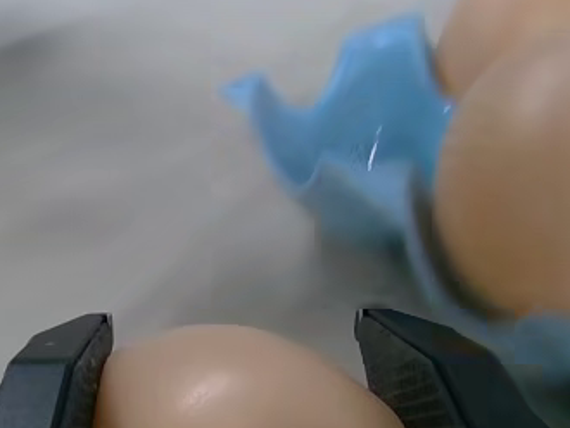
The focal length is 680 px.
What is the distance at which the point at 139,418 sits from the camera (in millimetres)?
71

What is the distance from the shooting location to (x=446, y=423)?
7.0cm

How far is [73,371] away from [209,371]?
0.049 feet

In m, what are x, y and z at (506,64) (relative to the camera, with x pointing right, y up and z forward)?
(0.038, 0.025, 0.126)

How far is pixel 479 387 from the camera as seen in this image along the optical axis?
0.240ft

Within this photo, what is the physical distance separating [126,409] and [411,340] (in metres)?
0.035

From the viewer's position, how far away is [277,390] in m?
0.071

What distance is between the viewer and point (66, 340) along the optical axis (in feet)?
0.263

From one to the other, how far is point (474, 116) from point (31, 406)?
0.090m

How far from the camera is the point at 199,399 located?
0.230 feet

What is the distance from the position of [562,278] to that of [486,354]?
0.142ft

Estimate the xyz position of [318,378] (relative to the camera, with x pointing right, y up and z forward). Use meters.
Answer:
(0.004, -0.018, 0.075)

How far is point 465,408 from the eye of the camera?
2.73 inches

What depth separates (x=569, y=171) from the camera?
0.112m

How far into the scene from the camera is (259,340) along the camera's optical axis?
0.260ft

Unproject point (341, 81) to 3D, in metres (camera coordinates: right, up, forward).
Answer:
(0.013, 0.031, 0.168)
